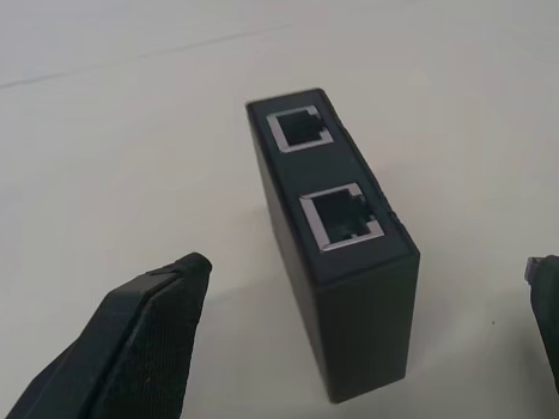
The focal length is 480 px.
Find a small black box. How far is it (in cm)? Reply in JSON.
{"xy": [351, 259], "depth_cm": 8.0}
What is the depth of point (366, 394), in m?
0.104
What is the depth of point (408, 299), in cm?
9.0
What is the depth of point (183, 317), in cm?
8.7
